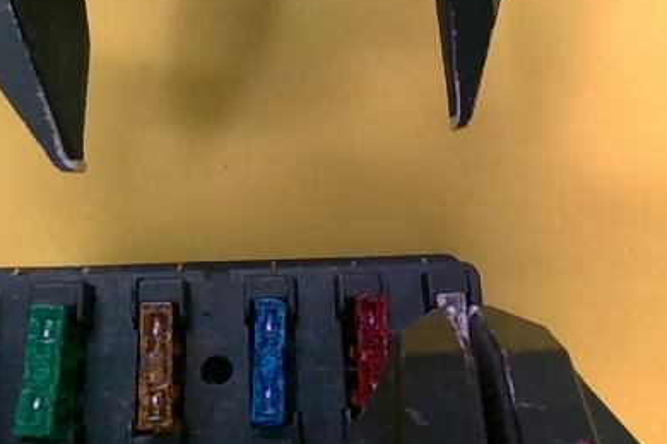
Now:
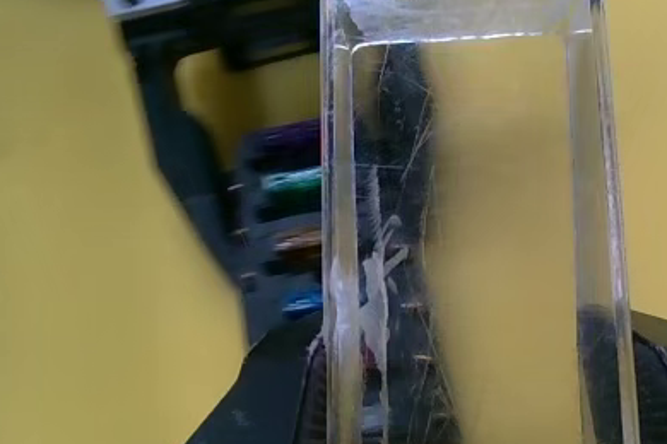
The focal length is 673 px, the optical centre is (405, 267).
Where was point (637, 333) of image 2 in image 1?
on the gripper
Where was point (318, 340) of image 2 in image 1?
on the gripper
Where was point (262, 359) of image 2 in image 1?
on the gripper
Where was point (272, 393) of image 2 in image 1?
on the gripper
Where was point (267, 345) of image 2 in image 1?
on the gripper
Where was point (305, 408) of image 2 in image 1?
on the gripper
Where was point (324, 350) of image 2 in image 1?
on the gripper
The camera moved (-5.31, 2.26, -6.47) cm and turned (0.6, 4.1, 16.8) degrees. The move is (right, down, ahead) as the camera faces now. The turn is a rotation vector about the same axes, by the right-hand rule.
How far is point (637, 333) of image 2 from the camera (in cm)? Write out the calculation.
Match in image 1: it moves with the camera, so can't triangulate
Estimated depth: about 8.1 cm
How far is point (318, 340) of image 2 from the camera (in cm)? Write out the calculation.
Match in image 1: it moves with the camera, so can't triangulate
Estimated depth: about 8.1 cm
